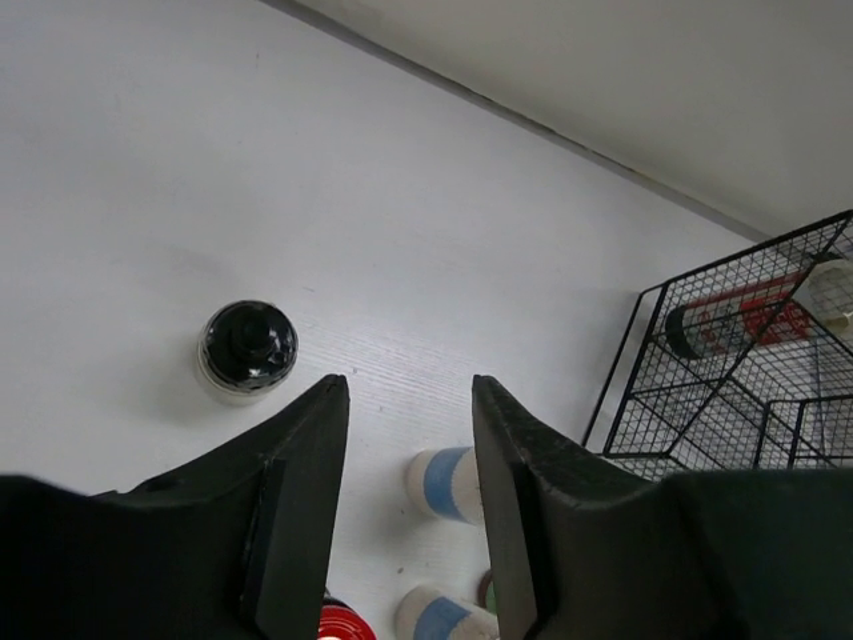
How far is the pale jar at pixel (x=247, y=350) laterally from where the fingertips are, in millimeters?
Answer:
104 millimeters left, approximately.
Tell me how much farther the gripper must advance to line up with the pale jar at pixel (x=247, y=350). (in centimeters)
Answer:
That'd be 10.5 centimeters.
